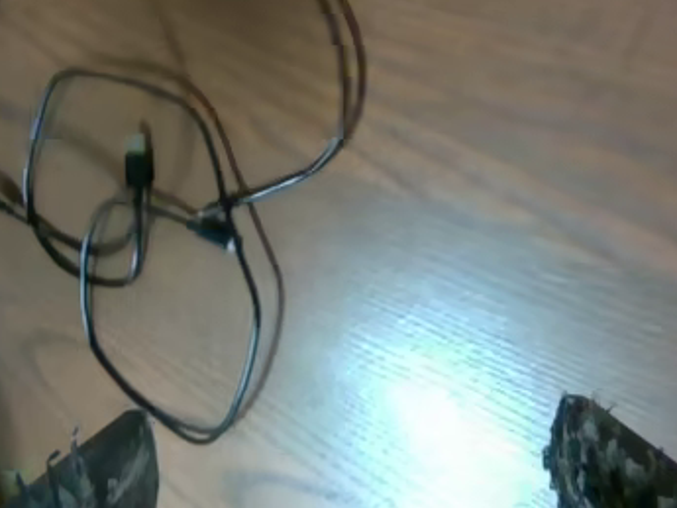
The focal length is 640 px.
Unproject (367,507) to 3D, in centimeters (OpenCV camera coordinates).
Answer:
(1.7, 14.5, 36.7)

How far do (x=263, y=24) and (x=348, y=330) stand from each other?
175 millimetres

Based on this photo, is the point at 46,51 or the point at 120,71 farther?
the point at 46,51

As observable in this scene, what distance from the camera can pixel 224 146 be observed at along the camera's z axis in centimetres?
37.4

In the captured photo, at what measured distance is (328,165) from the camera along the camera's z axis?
1.125 feet

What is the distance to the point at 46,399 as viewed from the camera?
1.632ft

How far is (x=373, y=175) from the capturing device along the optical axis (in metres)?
0.33

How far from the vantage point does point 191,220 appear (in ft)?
1.30

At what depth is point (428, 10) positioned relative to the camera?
0.30m

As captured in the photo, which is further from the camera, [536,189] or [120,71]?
[120,71]

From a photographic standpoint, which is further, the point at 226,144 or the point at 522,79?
the point at 226,144

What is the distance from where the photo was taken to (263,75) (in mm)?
353

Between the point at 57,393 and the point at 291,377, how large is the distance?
22.1 centimetres

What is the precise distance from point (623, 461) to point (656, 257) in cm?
22.3

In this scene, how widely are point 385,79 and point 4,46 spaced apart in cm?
30.3

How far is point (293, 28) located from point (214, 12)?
54mm

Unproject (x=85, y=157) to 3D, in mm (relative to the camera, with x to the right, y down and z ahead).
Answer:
(-173, -66, 432)

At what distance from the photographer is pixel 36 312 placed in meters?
0.48

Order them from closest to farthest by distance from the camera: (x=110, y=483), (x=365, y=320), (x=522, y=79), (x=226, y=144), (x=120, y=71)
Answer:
(x=110, y=483) → (x=522, y=79) → (x=365, y=320) → (x=226, y=144) → (x=120, y=71)

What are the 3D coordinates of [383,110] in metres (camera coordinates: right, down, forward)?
(0.023, -0.073, 0.323)

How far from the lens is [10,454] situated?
0.53 metres

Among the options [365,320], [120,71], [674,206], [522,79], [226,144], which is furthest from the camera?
[120,71]

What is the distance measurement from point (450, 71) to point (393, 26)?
0.04 metres
